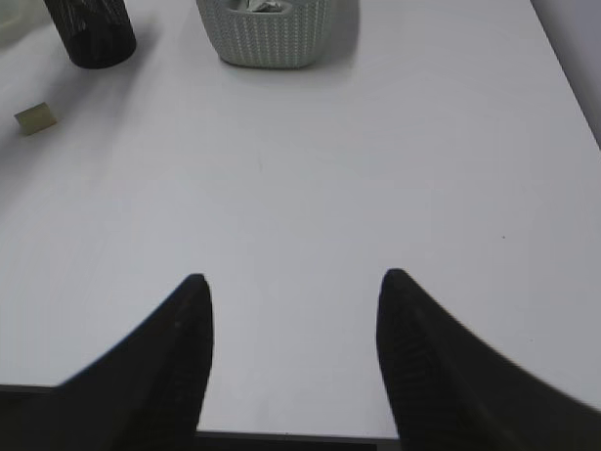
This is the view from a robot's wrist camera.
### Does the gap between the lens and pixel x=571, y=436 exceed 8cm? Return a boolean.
False

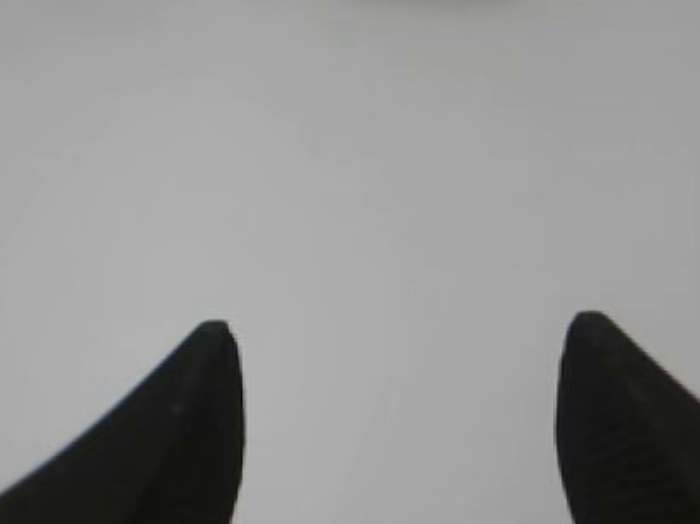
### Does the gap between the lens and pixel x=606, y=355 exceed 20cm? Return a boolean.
False

